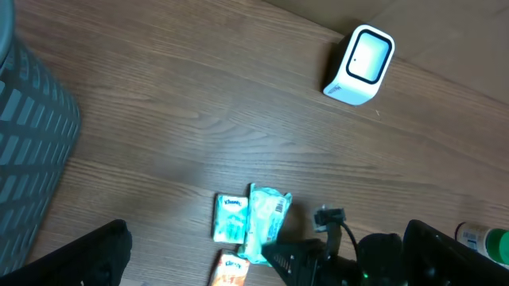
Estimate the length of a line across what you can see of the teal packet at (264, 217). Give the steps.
Real size ≈ 12.6 cm
Endpoints: (253, 263), (271, 188)
Size in pixels = √((271 - 253)² + (263 - 188)²) = 77 px
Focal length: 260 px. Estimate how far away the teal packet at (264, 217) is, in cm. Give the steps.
Depth = focal length · real size / size in pixels = 260 · 12.6 / 77 = 42.5 cm
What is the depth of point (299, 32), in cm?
51.6
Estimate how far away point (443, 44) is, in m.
0.50
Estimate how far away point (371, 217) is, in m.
0.52
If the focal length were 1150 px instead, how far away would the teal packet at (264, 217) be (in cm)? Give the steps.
Depth = focal length · real size / size in pixels = 1150 · 12.6 / 77 = 188.2 cm
